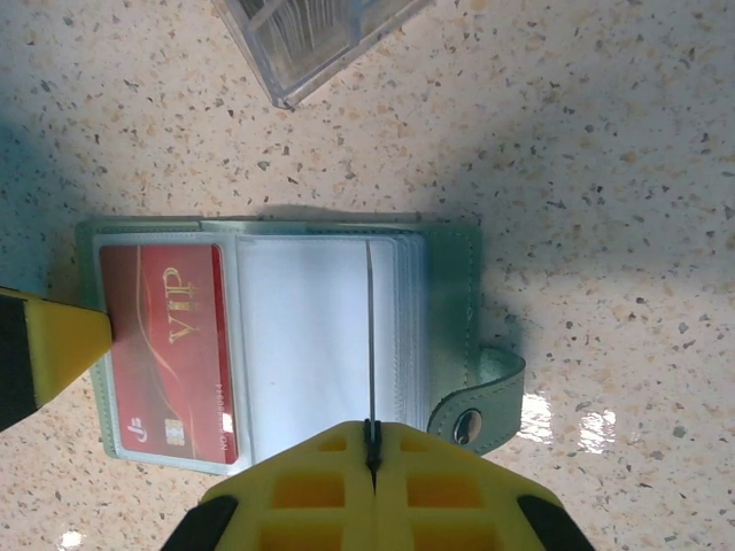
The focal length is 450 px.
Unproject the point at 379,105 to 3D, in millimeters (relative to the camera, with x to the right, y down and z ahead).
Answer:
(3, -55, 142)

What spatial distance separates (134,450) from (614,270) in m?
0.196

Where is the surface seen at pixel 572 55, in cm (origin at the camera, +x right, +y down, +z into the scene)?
(5.7, -6.3, 12.5)

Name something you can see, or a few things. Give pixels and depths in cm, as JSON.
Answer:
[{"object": "red card", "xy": [167, 350], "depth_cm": 17.5}, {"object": "card holder", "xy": [454, 299], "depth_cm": 14.8}]

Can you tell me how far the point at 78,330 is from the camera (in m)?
0.159

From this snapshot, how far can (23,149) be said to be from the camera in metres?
0.183

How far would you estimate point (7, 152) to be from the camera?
185mm

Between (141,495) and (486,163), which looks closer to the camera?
(486,163)

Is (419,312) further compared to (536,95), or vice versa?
(419,312)

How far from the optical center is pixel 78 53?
0.167 metres

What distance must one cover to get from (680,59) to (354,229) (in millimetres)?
103

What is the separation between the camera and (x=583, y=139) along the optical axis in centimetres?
12.9

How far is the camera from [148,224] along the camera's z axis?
0.563 ft

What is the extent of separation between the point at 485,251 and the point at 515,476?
0.085 meters

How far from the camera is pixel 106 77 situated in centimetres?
16.6

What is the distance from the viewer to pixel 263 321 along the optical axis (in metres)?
0.163

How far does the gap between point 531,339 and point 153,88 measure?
158 millimetres

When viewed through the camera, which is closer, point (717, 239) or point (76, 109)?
point (717, 239)
